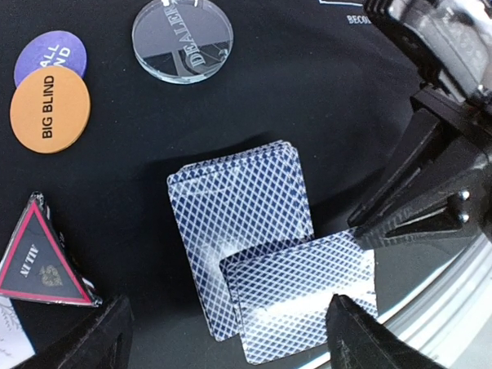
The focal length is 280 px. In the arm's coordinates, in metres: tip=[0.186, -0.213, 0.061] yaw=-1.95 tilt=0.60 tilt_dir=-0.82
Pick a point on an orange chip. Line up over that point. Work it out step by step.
Orange chip: pixel (50, 108)
Going straight down, the gripper lands at: (211, 286)
Gap right in the image ≈ -0.085 m
Gap up in the image ≈ 0.088 m
Image right, in the arm's axes = (cos(yaw), sin(yaw)) = (cos(-1.95), sin(-1.95)) = (-0.370, -0.929)
Image up, in the arm's axes = (-sin(yaw), cos(yaw)) = (0.929, -0.370)
Move = gap right · image right + gap up · image up = -0.085 · (-0.370, -0.929) + 0.088 · (0.929, -0.370) = (0.113, 0.046) m
Target = tip + move = (0.186, -0.213) + (0.113, 0.046) = (0.299, -0.167) m
Distance to move = √(0.113² + 0.046²) = 0.122 m
Lined up to begin with (within 0.02 m)? 0.122 ≥ 0.02, so no
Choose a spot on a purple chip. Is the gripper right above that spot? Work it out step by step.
Purple chip: pixel (55, 47)
Going straight down, the gripper lands at: (211, 286)
Gap right in the image ≈ -0.091 m
Gap up in the image ≈ 0.128 m
Image right, in the arm's axes = (cos(yaw), sin(yaw)) = (cos(-1.95), sin(-1.95)) = (-0.370, -0.929)
Image up, in the arm's axes = (-sin(yaw), cos(yaw)) = (0.929, -0.370)
Move = gap right · image right + gap up · image up = -0.091 · (-0.370, -0.929) + 0.128 · (0.929, -0.370) = (0.153, 0.037) m
Target = tip + move = (0.186, -0.213) + (0.153, 0.037) = (0.339, -0.176) m
Distance to move = √(0.153² + 0.037²) = 0.157 m
Lined up (within 0.02 m)? 0.157 ≥ 0.02, so no
